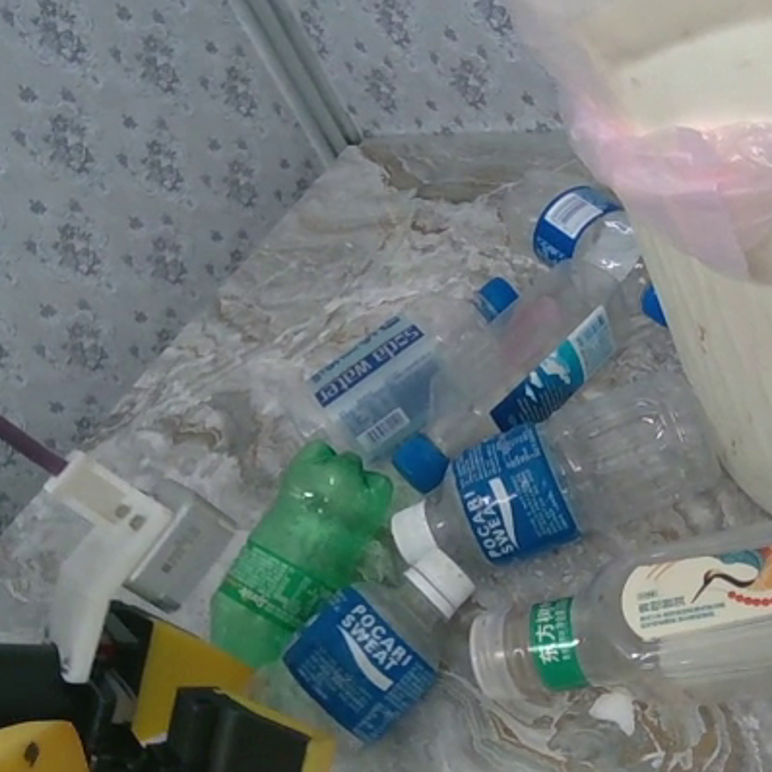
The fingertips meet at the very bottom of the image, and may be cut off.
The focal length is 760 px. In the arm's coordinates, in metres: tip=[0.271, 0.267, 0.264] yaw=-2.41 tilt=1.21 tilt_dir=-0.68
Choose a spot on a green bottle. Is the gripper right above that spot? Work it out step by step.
Green bottle: at (303, 551)
Where the gripper would land: below the picture
Offset right in the picture ~ -0.163 m
Offset up in the picture ~ 0.200 m
Picture right, in the arm's axes = (cos(yaw), sin(yaw)) = (cos(-2.41), sin(-2.41)) = (-0.744, -0.668)
Picture up, in the arm's axes = (-sin(yaw), cos(yaw)) = (0.668, -0.744)
Move = offset right * picture right + offset up * picture up = -0.163 * (-0.744, -0.668) + 0.200 * (0.668, -0.744) = (0.255, -0.040) m
Target = tip + move = (0.271, 0.267) + (0.255, -0.040) = (0.526, 0.227) m
Length of the move = sqrt(0.255**2 + (-0.040)**2) = 0.258 m
Lined up (within 0.02 m)? 0.258 >= 0.02, so no
